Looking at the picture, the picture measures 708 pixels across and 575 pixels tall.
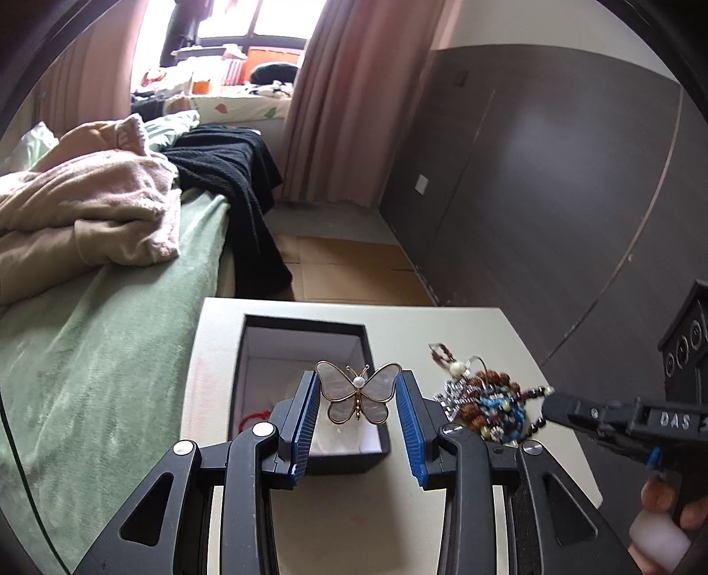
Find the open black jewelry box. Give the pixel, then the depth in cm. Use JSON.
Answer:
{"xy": [305, 336], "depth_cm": 23.3}

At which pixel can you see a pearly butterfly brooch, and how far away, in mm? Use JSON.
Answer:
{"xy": [358, 390], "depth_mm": 124}

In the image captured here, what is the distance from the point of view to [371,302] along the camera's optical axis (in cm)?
105.9

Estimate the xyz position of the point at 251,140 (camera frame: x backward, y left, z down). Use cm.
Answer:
(-84.7, 40.4, -64.0)

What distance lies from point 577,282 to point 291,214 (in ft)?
4.555

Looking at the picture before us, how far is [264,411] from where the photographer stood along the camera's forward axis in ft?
0.682

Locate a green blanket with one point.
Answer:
[88, 353]

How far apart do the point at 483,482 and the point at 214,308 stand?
29.6cm

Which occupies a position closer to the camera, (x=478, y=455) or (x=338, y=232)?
(x=478, y=455)

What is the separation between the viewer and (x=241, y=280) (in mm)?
735

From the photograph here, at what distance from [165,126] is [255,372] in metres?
1.080

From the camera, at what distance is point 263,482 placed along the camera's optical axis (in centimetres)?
6.1

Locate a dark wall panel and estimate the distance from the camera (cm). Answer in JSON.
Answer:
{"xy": [553, 199], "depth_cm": 58.5}

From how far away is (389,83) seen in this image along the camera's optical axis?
1.090 metres

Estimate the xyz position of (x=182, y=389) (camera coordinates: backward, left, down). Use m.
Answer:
(-0.214, 0.167, 0.079)

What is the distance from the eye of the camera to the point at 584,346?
0.503 m

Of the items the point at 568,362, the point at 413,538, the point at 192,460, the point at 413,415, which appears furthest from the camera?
the point at 568,362

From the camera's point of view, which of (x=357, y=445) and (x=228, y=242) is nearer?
(x=357, y=445)

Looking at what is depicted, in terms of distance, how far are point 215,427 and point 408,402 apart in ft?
0.559

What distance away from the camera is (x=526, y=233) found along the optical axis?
0.693 m

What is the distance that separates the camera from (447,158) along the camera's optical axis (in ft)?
3.417
